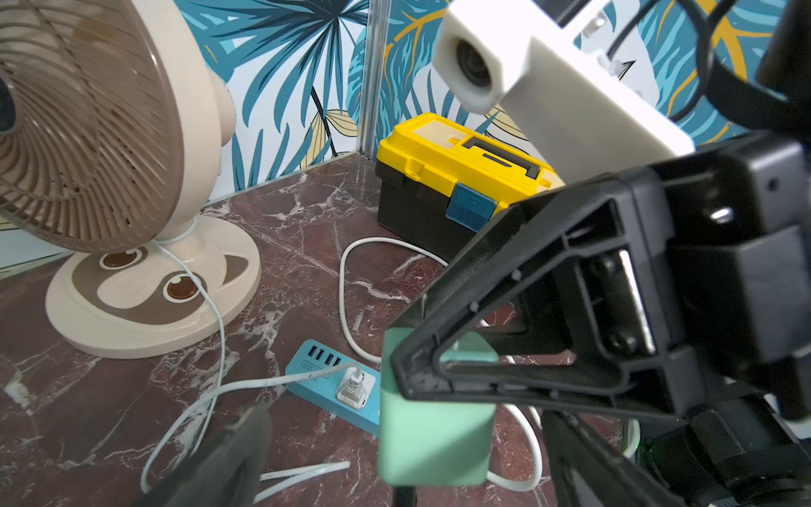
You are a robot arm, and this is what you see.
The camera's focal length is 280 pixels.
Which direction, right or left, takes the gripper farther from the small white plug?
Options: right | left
right
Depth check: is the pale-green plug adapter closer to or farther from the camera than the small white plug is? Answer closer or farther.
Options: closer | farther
closer
